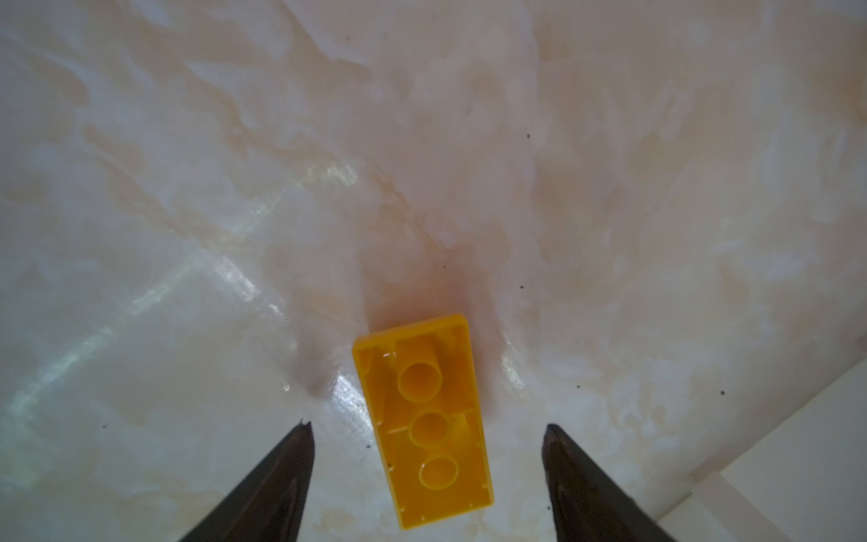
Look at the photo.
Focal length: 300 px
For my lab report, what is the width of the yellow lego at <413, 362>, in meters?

around 0.032 meters

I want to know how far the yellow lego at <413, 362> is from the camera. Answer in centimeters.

around 8.6 centimeters

